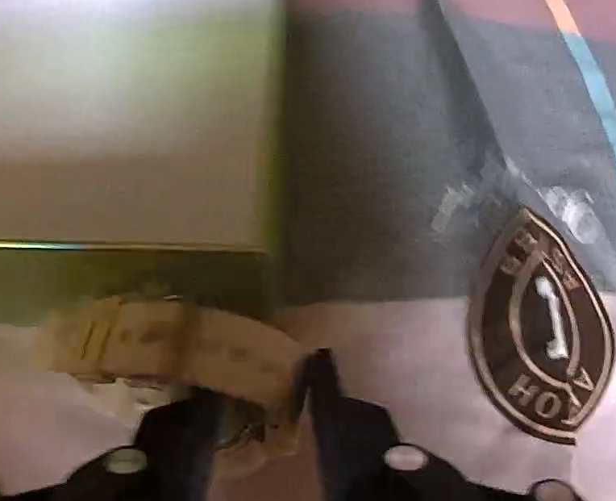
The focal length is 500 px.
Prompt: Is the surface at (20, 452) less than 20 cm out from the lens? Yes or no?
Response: Yes

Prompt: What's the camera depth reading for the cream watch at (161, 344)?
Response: 10.5 cm

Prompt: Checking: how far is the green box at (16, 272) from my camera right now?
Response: 11.0 cm

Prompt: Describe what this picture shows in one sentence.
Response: Dark gripper fingers reach toward a cream, strap-like item beside a green-edged, box-like object, with a dark leaf-shaped patch bearing pale lettering off to the right.

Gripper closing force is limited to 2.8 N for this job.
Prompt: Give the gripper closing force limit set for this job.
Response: 2.8 N

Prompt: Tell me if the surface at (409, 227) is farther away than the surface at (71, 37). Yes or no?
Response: No

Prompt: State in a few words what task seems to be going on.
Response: Grasping or placing a cream strap-like item

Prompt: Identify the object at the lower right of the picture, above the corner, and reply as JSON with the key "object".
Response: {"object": "dark pointed-oval patch or emblem with pale lettering"}

